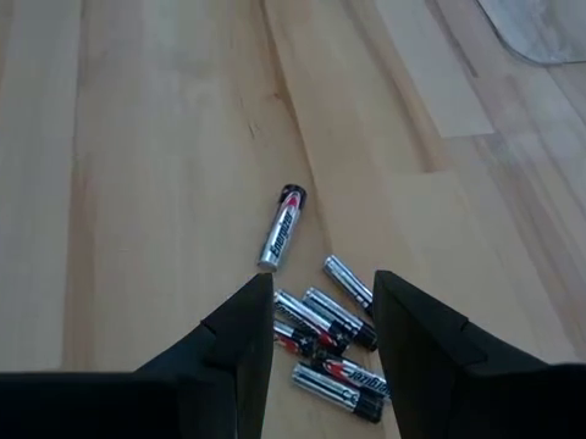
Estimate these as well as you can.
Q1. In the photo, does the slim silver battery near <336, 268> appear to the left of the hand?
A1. no

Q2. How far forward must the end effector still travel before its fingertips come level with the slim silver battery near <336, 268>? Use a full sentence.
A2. The fingertips would come level with the slim silver battery near <336, 268> after a forward move of 8.7 centimeters.

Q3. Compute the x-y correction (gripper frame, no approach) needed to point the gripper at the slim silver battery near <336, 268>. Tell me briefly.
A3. It's 2.0 centimeters to the right and 3.9 centimeters down.

